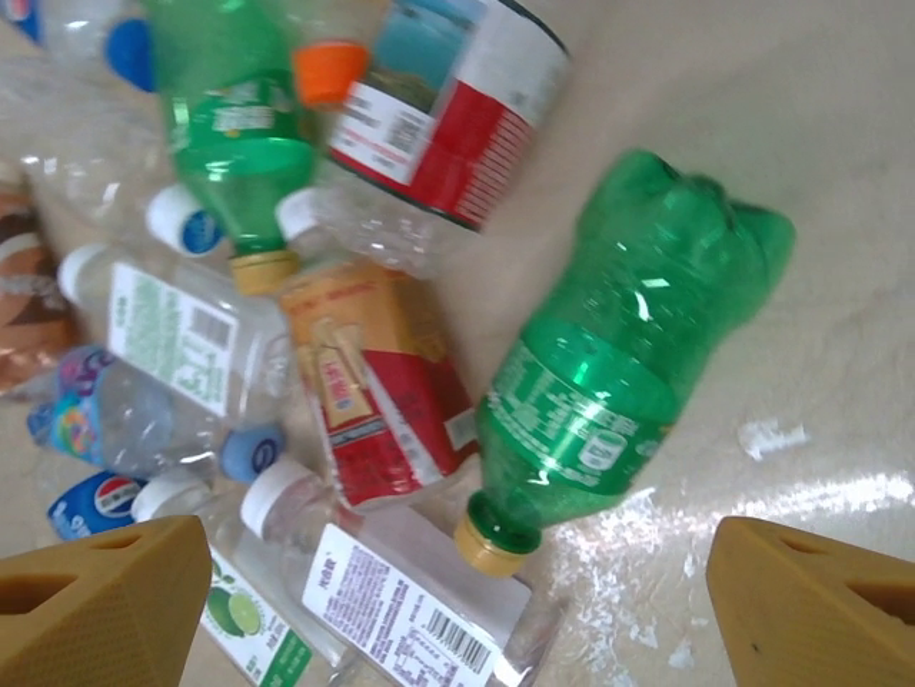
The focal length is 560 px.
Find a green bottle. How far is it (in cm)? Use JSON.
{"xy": [615, 358], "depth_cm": 16.5}
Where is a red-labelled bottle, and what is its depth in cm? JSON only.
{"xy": [379, 379], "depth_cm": 21.2}
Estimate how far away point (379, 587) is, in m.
0.247
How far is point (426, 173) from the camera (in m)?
0.176
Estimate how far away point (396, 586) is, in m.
0.241
